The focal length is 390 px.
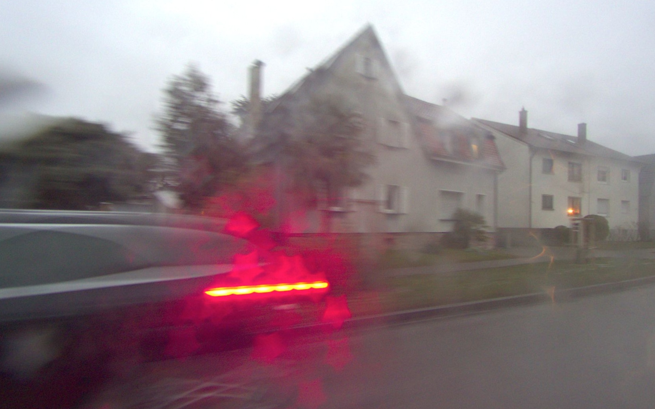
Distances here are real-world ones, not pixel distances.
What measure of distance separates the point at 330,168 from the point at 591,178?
1263 inches

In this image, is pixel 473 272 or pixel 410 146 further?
pixel 410 146

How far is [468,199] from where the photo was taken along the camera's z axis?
70.6 ft

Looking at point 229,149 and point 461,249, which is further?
point 461,249

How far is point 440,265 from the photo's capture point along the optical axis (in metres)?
13.2

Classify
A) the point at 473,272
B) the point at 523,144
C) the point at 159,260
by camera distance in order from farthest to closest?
the point at 523,144, the point at 473,272, the point at 159,260

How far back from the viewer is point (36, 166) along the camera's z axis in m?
8.68

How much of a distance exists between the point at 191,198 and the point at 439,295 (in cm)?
981

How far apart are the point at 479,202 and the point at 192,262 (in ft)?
72.0

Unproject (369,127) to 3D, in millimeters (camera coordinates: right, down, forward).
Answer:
(915, -1609, 8538)

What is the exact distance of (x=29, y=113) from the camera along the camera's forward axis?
391 inches

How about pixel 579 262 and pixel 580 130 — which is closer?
pixel 579 262

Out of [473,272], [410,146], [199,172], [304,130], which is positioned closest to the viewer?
[473,272]

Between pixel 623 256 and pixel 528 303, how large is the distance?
11.2 meters

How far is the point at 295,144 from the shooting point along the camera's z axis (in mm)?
13674

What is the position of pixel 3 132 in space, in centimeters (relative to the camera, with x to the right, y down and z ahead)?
(-732, -157, 868)

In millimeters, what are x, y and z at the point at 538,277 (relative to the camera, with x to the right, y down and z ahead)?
(5307, 1770, 9938)

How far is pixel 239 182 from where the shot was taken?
12054 millimetres

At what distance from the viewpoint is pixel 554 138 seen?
35.3 metres

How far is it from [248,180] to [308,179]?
2.39 m

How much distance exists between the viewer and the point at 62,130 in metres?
9.91

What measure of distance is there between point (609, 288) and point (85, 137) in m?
14.1

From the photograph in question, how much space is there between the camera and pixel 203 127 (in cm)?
1364
